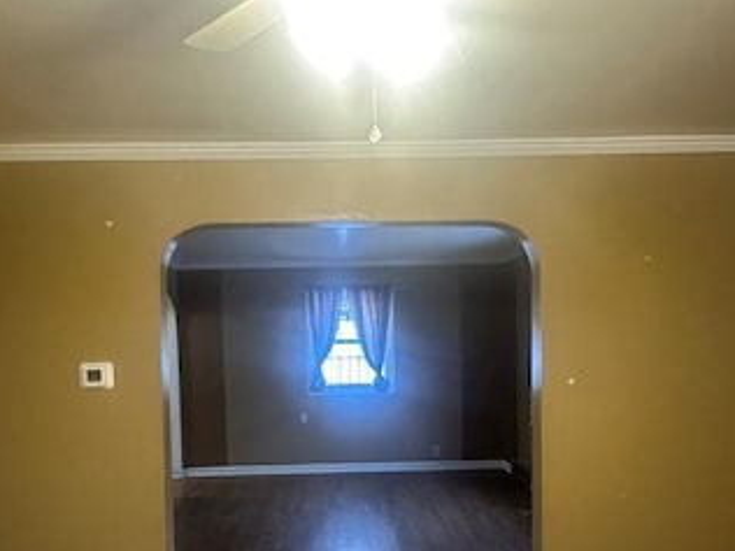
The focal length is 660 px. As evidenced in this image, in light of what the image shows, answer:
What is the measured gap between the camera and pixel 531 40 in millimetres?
2056

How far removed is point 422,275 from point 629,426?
4.89m

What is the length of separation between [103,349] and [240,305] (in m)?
4.75

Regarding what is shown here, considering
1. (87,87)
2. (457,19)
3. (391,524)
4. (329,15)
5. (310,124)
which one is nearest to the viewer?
(329,15)

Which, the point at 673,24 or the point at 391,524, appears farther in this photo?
the point at 391,524

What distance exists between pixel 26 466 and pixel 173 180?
142cm

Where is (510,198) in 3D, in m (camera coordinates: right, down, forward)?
(0.63, -0.32, 3.04)

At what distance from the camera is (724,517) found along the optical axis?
116 inches

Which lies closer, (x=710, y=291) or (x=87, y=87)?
(x=87, y=87)

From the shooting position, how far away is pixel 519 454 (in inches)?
280

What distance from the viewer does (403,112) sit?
2.60 meters

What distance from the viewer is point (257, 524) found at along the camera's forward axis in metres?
5.25

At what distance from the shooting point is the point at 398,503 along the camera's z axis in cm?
593

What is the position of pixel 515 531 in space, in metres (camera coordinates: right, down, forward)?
(1.15, 2.01, 4.95)

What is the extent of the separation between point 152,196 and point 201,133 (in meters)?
0.38

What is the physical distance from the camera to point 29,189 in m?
2.90

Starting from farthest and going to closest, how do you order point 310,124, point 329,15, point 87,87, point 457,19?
point 310,124 > point 87,87 > point 457,19 > point 329,15

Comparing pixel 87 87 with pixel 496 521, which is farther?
pixel 496 521

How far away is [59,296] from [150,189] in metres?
0.61

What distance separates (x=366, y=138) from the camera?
9.60 feet

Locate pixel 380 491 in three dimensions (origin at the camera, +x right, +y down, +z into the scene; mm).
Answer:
(122, 2201, 6414)

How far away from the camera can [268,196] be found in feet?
9.72

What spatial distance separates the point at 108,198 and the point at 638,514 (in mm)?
2752
